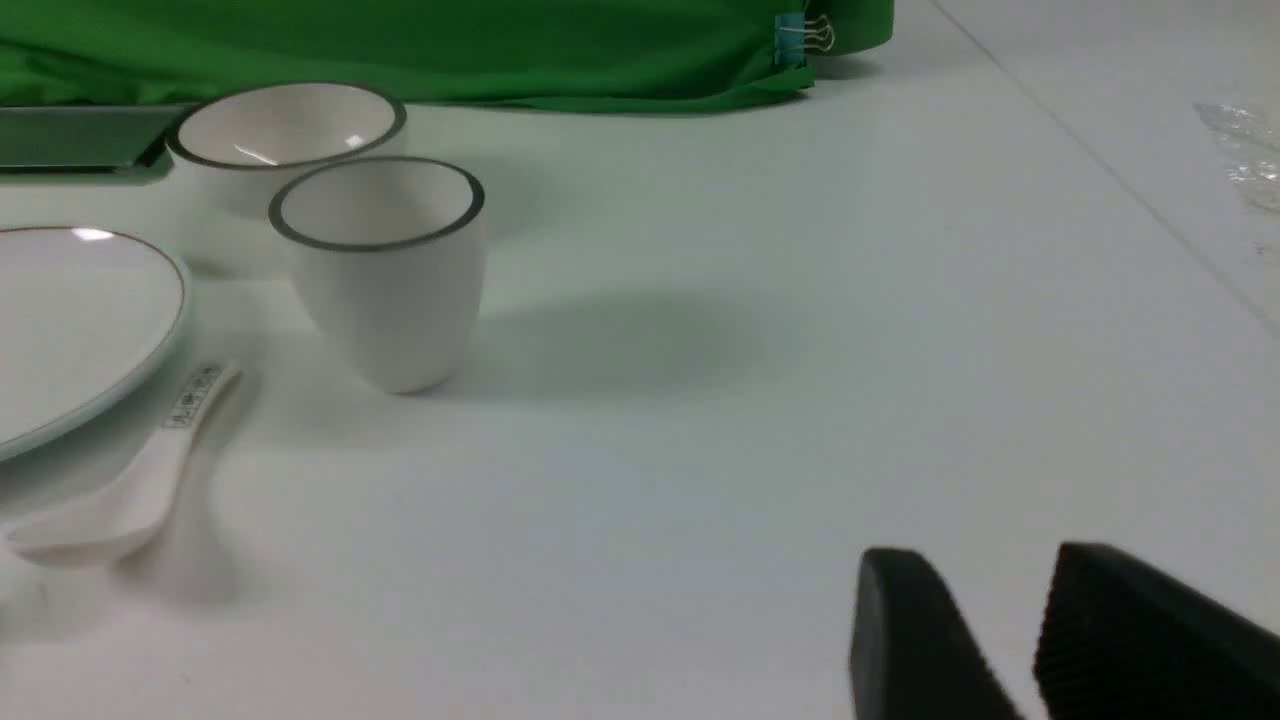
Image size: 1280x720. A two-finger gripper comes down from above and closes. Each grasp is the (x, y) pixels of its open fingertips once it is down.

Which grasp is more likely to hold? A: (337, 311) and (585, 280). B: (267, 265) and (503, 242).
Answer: B

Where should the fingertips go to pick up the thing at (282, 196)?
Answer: [[263, 275], [503, 240]]

